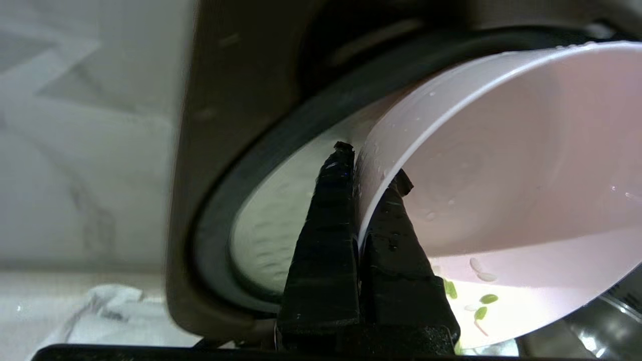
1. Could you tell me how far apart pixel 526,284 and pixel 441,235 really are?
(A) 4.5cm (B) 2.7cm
A
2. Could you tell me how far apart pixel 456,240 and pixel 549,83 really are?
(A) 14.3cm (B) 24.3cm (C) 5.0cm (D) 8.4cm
D
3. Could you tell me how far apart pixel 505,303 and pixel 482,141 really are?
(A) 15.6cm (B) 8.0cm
B
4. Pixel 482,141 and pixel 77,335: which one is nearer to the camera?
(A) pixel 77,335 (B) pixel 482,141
B
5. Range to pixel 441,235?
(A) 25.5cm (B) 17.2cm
B
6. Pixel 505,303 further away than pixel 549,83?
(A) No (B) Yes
B
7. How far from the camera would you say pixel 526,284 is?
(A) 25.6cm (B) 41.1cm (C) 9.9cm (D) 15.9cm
D
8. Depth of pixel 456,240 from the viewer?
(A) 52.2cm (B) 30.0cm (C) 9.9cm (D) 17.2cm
D
